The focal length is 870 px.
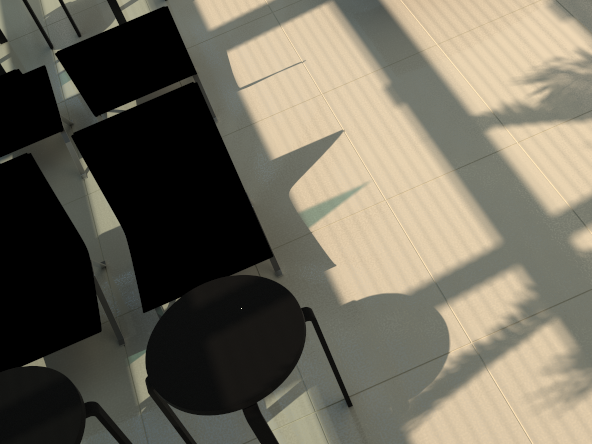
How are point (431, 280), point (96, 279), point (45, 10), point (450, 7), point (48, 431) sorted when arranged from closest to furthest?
point (48, 431) < point (431, 280) < point (96, 279) < point (450, 7) < point (45, 10)

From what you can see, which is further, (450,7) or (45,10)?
(45,10)

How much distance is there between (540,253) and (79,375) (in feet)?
8.23

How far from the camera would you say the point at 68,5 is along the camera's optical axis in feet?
24.6

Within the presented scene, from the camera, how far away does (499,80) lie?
540cm

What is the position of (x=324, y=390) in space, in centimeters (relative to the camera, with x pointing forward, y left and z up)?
(417, -14, -82)

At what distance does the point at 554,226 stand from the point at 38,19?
486 centimetres

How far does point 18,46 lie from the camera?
727 cm

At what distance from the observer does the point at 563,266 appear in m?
4.29

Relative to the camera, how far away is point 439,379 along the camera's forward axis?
403cm

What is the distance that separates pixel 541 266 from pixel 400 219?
2.79ft

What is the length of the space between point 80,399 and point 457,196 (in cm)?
235

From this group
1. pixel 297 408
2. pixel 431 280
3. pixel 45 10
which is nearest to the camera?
pixel 297 408

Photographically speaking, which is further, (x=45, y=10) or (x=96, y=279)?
(x=45, y=10)

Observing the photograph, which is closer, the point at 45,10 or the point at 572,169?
the point at 572,169

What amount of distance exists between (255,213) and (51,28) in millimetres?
3404

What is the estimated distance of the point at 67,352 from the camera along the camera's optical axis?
15.8 ft

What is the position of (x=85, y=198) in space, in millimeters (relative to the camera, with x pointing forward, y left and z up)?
(5702, 1342, 140)

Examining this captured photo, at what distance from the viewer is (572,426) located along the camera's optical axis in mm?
3680

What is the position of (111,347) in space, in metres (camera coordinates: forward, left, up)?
(4.75, 1.00, -0.69)

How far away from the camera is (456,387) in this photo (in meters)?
3.98

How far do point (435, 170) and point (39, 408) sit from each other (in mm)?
2575

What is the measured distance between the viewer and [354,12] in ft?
20.7
